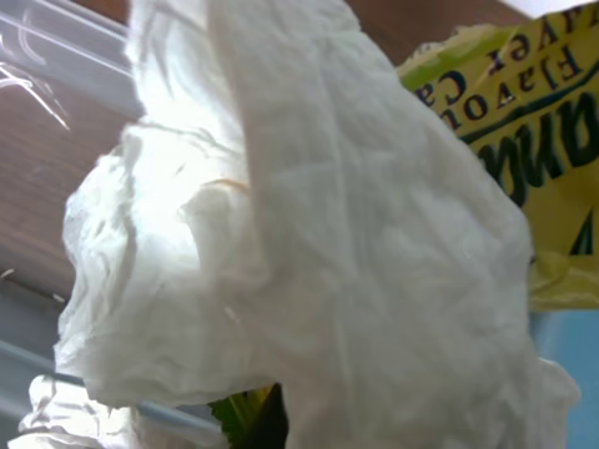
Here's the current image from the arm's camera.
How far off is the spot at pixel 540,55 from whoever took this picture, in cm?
Approximately 8 cm
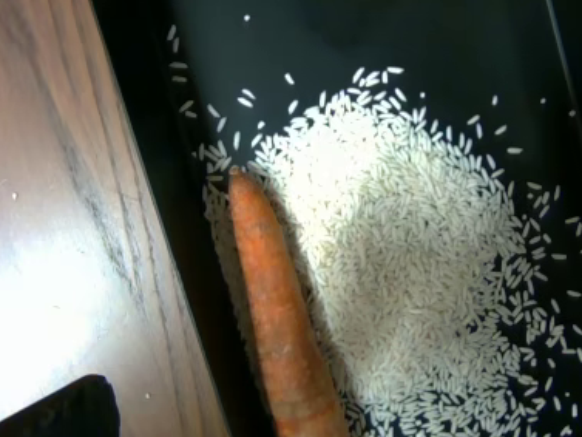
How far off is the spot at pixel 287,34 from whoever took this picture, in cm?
Approximately 21 cm
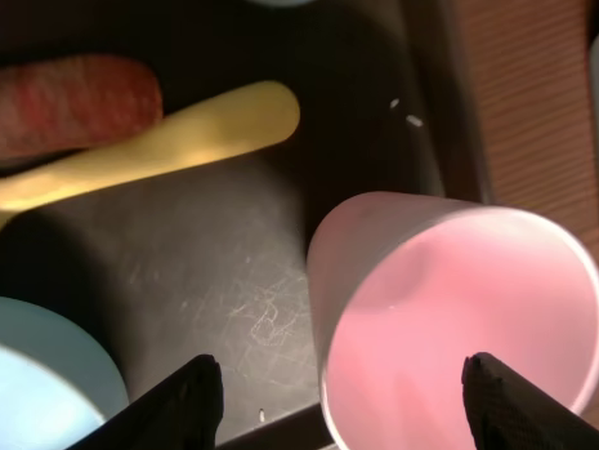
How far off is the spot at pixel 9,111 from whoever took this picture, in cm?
Approximately 13 cm
